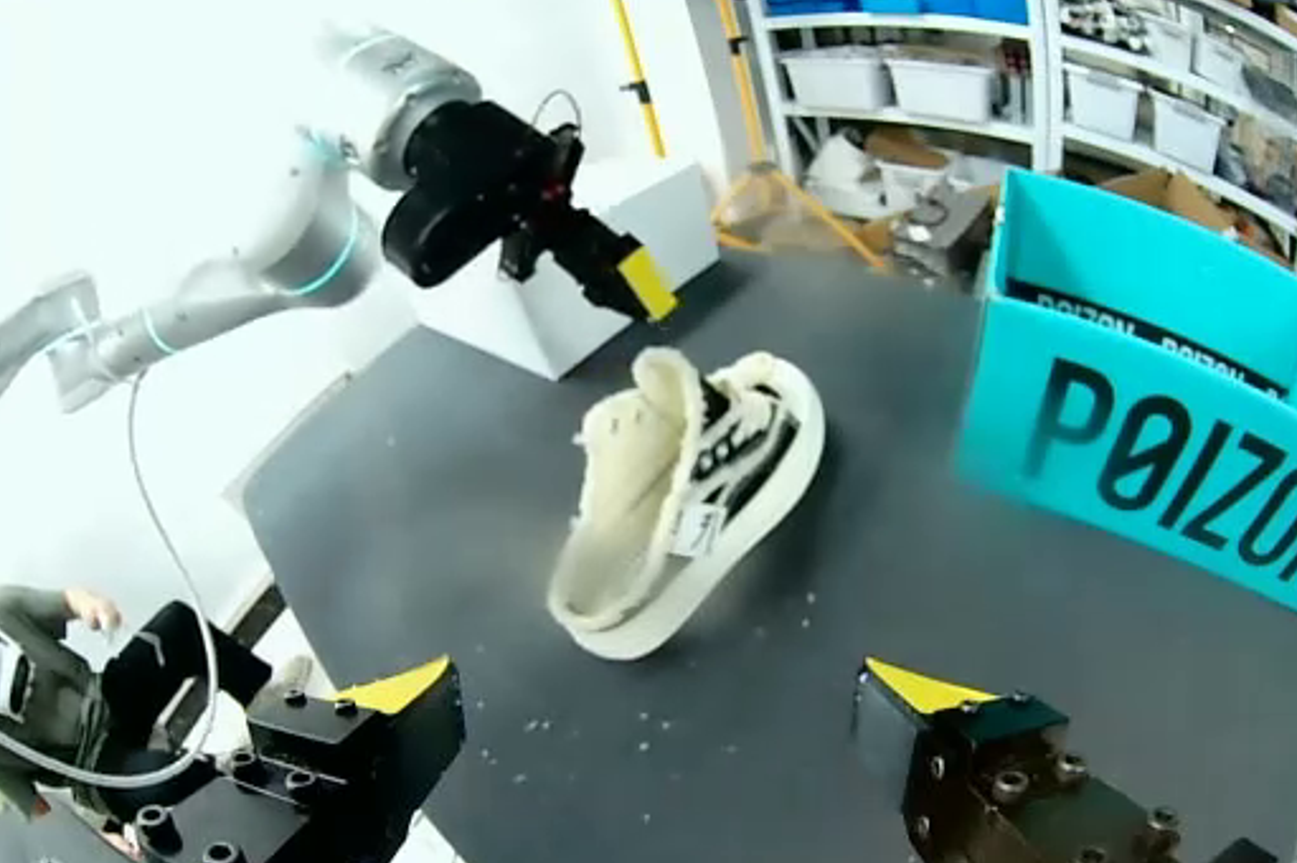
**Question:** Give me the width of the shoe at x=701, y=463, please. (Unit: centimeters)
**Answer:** roughly 13.7 centimeters

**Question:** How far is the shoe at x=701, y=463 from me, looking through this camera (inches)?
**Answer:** The camera is 12.6 inches from the shoe at x=701, y=463.

